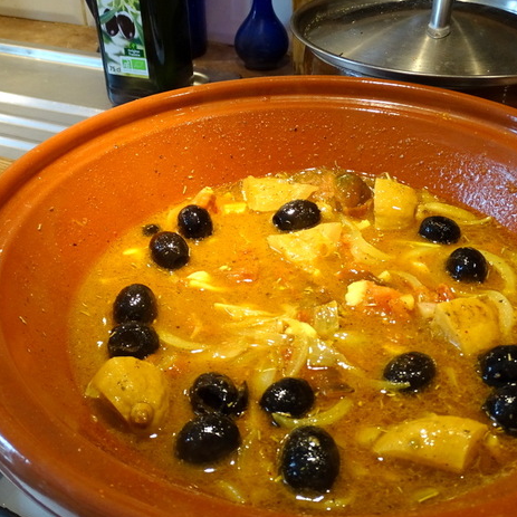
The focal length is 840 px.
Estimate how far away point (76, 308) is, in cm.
45.6
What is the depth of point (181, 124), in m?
0.51
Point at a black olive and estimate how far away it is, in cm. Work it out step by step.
Pixel: (309, 459)
Endpoints: (307, 425), (312, 490)
Apparent span = √((312 - 307)² + (490 - 425)²) = 65 px
Real span ≈ 2.9 cm
Distance from the camera = focal length · real span / apparent span = 840 · 2.9 / 65 = 37.5 cm
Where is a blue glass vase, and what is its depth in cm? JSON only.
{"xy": [261, 17], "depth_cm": 72.2}
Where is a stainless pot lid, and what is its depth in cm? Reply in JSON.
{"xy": [444, 35], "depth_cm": 55.5}
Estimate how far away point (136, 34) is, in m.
0.65
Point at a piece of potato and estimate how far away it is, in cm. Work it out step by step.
Pixel: (434, 441)
Endpoints: (374, 443), (481, 439)
Apparent span = √((481 - 374)² + (443 - 439)²) = 107 px
Real span ≈ 4.8 cm
Distance from the camera = focal length · real span / apparent span = 840 · 4.8 / 107 = 37.7 cm
